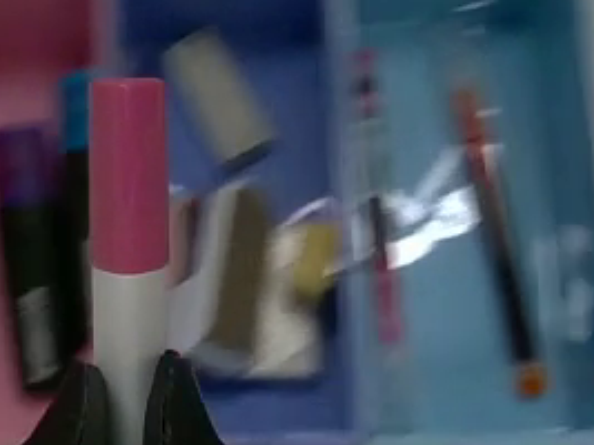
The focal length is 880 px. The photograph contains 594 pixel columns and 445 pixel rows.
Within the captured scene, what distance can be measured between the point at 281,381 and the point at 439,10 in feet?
0.495

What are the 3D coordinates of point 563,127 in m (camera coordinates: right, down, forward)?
(0.087, -0.031, 0.307)

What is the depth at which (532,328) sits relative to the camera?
31.7 centimetres

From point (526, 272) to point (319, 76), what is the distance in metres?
0.106

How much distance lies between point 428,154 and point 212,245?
95mm

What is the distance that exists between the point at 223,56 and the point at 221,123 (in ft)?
0.102

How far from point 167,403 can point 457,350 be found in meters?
0.216

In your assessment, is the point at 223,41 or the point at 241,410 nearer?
the point at 241,410

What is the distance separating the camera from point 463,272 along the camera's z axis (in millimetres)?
327

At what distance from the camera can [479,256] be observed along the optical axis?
1.076ft

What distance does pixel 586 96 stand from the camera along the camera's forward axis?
0.280 m

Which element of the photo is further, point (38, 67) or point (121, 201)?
point (38, 67)

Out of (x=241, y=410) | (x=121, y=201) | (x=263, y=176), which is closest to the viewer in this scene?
(x=121, y=201)

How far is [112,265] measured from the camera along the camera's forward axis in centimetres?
12.3

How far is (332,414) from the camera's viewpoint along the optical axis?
12.37 inches

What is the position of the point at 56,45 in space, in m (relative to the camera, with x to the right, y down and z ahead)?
(-0.095, -0.070, 0.340)

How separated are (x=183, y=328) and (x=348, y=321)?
58mm

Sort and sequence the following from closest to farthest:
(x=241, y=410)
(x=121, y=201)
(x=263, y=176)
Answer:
(x=121, y=201)
(x=241, y=410)
(x=263, y=176)

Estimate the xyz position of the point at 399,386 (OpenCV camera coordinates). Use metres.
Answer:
(0.035, 0.058, 0.316)

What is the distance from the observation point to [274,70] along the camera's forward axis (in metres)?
0.350

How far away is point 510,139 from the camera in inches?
13.39

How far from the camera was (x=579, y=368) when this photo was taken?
0.298 meters

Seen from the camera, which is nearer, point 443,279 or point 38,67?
point 443,279
